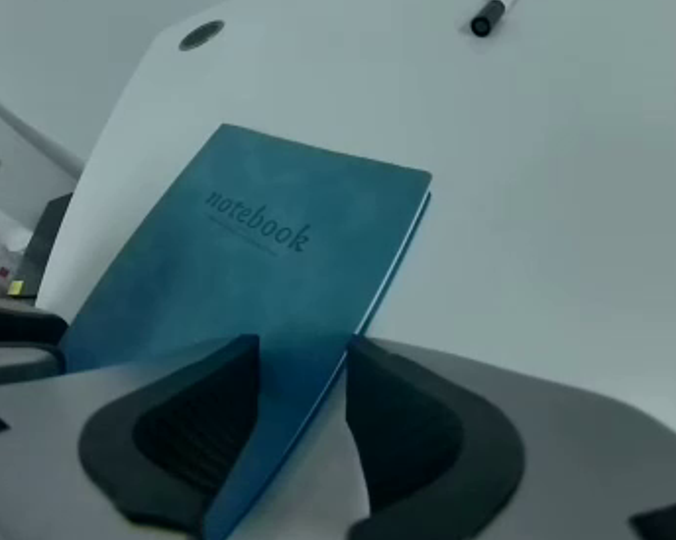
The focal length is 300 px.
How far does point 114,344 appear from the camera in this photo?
141 mm

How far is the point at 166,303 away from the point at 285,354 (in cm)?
6.8

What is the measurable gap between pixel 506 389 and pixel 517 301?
5.6 cm

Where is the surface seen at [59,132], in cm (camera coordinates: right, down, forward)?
(-90.4, -39.4, 64.5)

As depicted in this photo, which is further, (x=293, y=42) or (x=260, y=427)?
(x=293, y=42)

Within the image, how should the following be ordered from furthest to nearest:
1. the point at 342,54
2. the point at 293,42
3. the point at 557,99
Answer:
the point at 293,42
the point at 342,54
the point at 557,99

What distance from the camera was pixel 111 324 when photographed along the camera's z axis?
144mm

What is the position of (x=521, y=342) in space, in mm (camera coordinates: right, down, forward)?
(72, 31, 113)

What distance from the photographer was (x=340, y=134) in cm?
16.4

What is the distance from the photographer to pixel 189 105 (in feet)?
0.707

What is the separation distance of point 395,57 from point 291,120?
0.303ft

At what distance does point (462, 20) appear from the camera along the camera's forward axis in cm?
17.9

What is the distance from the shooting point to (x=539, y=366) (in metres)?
0.108

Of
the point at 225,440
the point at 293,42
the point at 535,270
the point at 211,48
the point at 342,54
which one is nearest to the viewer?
the point at 225,440

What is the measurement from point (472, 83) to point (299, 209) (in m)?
0.137

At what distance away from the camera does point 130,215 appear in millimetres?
183

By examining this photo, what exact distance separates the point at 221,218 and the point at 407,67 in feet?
0.527

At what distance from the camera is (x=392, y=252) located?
135mm

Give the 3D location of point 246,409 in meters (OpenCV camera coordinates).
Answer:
(-0.032, 0.052, 0.106)

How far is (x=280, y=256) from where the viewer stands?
134 millimetres

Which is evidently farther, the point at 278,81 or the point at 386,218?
the point at 278,81

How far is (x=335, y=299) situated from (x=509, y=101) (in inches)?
5.96

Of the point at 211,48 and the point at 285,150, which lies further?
the point at 211,48
